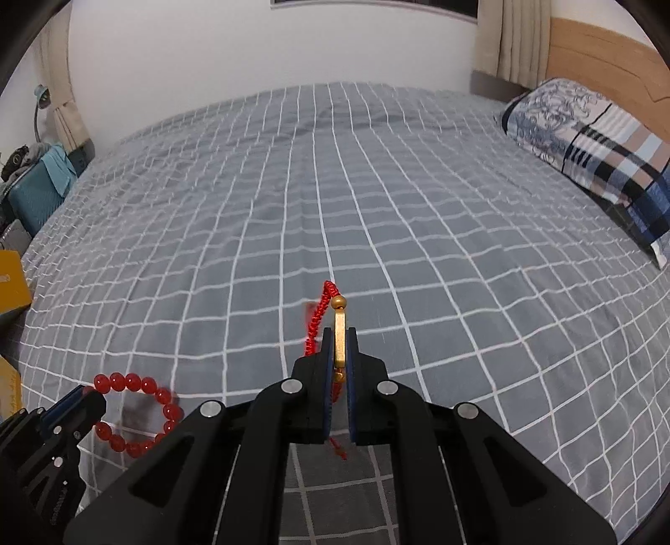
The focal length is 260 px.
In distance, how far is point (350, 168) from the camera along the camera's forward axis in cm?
42.3

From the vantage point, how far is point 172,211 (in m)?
0.36

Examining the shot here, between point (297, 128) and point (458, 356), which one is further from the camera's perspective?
point (297, 128)

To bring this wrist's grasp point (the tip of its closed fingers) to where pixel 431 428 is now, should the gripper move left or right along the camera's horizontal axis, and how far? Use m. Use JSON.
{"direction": "right", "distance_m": 0.021}

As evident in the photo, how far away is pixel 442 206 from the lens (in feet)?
1.05

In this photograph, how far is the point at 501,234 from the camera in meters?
0.27

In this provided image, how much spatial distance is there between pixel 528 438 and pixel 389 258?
20.7 cm

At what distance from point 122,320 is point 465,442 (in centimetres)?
30.7

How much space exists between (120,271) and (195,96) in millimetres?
830

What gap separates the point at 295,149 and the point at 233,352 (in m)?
0.46

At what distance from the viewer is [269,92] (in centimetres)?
71.5

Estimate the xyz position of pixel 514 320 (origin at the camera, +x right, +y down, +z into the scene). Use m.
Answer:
(0.150, 0.041, 0.188)

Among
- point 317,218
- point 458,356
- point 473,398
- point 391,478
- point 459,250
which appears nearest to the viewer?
point 391,478

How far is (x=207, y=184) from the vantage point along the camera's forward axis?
1.378 ft

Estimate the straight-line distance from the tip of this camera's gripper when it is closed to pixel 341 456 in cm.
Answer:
7.7

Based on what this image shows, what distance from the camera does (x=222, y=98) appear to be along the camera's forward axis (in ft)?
2.38

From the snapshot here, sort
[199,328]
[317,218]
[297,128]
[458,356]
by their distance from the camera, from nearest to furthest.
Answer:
[458,356] → [199,328] → [317,218] → [297,128]

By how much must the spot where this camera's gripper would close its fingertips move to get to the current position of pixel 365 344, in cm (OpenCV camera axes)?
(1.6, 1.6, 5.7)

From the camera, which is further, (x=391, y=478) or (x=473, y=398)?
(x=473, y=398)

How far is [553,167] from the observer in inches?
17.87

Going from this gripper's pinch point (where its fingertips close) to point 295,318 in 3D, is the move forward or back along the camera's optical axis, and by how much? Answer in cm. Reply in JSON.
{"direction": "forward", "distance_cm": 7.4}

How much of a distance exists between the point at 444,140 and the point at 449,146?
0.133 ft

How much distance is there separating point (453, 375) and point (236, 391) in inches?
6.19

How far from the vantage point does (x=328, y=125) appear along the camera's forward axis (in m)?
0.59

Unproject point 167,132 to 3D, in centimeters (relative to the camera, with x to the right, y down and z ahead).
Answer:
(-61.5, -49.5, 65.2)

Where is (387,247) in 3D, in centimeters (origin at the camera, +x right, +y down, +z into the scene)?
(4.7, -2.6, 26.7)
